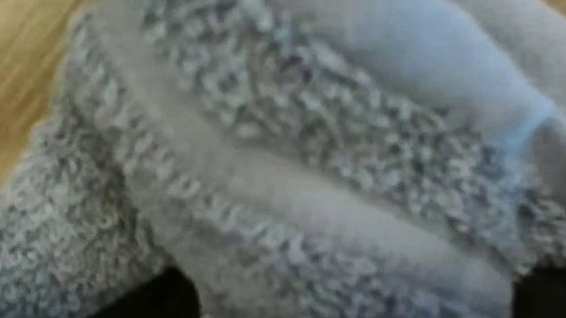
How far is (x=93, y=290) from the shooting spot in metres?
0.123

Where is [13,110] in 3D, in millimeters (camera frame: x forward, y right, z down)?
(140, -60, -11)

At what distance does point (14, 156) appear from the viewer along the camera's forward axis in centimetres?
14.1

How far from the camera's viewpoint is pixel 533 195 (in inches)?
5.16

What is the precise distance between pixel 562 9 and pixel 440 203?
4.7cm

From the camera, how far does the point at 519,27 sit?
125mm

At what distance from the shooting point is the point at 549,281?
5.35 inches

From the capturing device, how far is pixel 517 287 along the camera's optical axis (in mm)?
135

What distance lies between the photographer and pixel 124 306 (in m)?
0.110

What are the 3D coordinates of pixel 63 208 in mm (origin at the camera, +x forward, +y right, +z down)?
(120, -42, 9)

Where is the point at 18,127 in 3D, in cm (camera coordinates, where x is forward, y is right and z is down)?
(13.9, -5.9, -0.7)

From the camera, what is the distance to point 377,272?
12.0 centimetres

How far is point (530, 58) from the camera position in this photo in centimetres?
12.7
